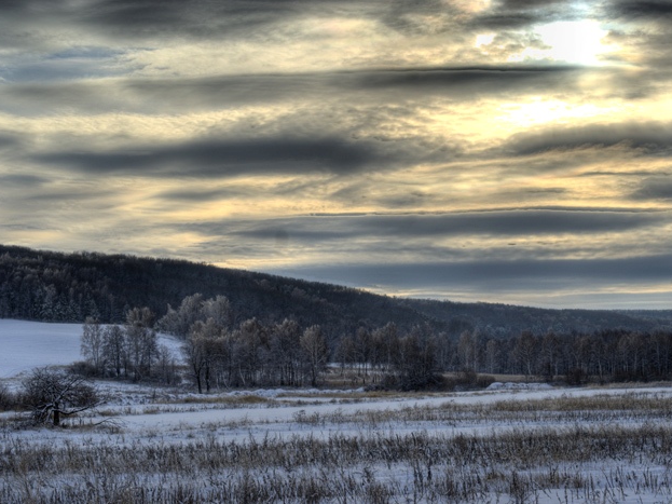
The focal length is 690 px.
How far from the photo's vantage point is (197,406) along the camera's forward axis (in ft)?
182

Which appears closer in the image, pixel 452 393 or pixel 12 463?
pixel 12 463

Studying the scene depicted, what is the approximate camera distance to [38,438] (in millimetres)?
29932

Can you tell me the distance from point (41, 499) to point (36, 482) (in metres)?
2.51

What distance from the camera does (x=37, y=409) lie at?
36385 millimetres

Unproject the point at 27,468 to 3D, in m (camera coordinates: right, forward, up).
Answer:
(-8.19, 18.14, -5.77)

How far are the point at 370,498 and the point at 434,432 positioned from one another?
15051 millimetres

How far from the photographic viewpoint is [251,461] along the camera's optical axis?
1974 cm

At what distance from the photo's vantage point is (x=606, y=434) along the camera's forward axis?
78.4ft

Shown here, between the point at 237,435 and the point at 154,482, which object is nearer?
the point at 154,482

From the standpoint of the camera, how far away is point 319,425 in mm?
34115

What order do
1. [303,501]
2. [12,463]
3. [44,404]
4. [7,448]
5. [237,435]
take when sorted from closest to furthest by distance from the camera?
[303,501], [12,463], [7,448], [237,435], [44,404]

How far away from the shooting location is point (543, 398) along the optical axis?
5452cm

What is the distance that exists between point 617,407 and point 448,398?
22.6 meters

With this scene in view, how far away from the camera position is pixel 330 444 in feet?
73.4

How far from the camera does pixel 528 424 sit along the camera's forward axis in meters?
30.8

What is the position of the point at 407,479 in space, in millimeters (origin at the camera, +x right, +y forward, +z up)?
(1692, 16346, -5420)

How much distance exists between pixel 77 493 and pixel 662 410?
31267mm

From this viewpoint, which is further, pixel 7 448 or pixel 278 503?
pixel 7 448

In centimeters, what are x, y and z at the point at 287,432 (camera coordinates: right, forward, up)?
(-220, 3113, -819)

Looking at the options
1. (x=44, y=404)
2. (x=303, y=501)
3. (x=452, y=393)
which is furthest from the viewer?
(x=452, y=393)

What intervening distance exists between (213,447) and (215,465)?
172 inches

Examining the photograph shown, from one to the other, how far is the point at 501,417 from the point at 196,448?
1822 cm
